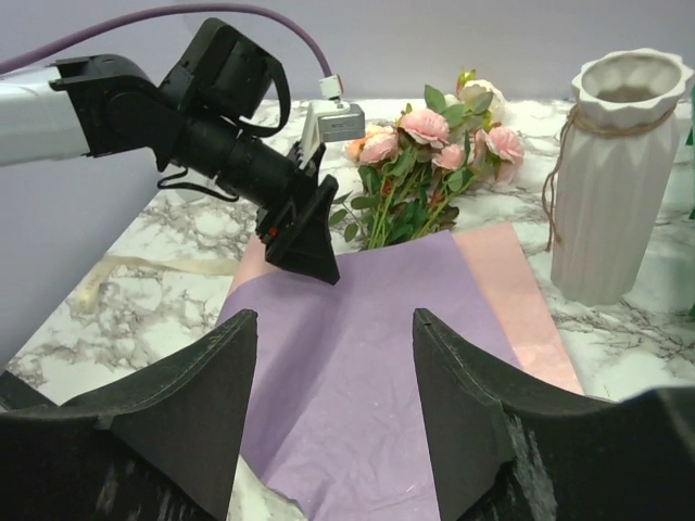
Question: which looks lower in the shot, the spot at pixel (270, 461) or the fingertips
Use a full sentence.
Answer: The spot at pixel (270, 461) is lower in the shot.

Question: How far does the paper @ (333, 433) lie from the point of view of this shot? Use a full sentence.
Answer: In this image, the depth of the paper @ (333, 433) is roughly 45.1cm.

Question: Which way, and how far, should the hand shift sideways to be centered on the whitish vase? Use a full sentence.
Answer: Measured sideways from the fingers, the position of the whitish vase is 20.3cm right.

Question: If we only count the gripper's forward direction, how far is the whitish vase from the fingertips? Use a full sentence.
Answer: The gripper's remaining advance to be level with the whitish vase is 17.0cm.

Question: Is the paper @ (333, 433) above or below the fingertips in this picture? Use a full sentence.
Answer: The paper @ (333, 433) appears below the fingertips in the picture.

